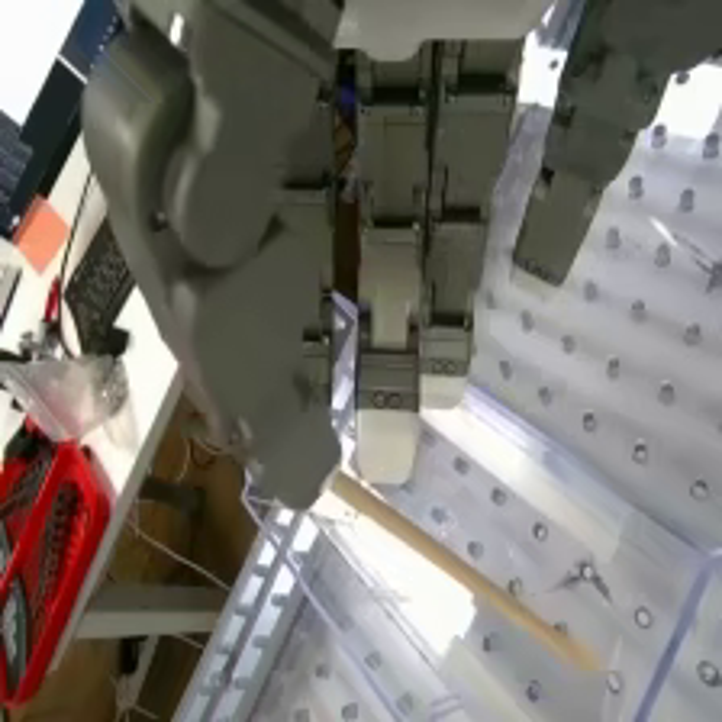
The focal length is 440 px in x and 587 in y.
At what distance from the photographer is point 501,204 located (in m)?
0.293

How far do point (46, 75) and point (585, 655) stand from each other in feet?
2.874

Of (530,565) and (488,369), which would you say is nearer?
(530,565)

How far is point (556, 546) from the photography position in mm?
219

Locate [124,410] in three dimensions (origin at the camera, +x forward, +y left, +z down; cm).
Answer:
(58.5, 32.2, 5.2)

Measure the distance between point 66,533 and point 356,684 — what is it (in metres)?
0.487

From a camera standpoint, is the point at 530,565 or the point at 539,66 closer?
the point at 530,565

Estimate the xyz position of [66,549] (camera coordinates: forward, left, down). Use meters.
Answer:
(0.560, 0.383, 0.183)

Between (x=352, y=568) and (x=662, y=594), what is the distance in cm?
16.3

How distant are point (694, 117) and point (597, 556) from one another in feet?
0.606

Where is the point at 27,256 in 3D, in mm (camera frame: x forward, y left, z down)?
(720, 556, -128)

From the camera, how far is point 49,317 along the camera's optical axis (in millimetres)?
784

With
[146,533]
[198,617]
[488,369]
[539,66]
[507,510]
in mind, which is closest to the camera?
[507,510]

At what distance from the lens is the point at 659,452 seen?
207 millimetres

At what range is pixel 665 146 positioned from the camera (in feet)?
0.794

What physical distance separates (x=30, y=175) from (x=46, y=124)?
0.069 meters

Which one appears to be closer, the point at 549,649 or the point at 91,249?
the point at 549,649

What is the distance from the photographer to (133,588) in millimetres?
636

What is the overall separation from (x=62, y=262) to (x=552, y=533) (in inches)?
35.56

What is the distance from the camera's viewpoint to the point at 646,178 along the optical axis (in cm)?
24.4

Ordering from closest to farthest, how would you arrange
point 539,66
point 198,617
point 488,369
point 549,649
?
1. point 549,649
2. point 488,369
3. point 539,66
4. point 198,617

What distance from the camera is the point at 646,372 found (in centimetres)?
21.9

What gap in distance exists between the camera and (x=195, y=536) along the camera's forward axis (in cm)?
145.1
